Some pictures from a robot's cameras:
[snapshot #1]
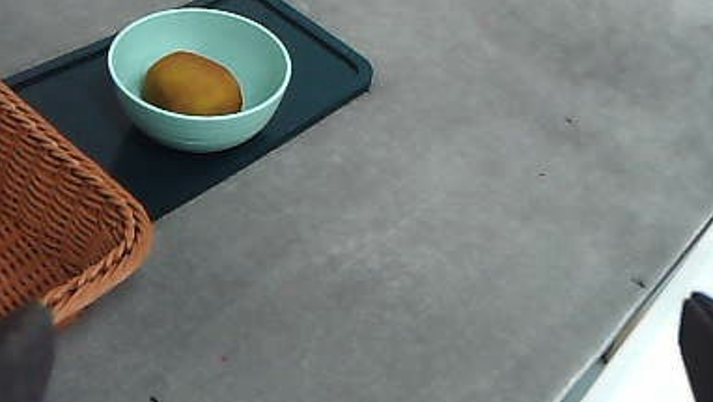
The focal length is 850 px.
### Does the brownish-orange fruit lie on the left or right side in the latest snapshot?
Left

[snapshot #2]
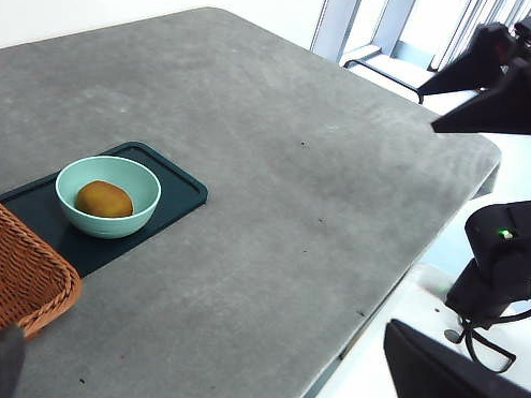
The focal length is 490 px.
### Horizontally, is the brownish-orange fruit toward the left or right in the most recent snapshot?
Left

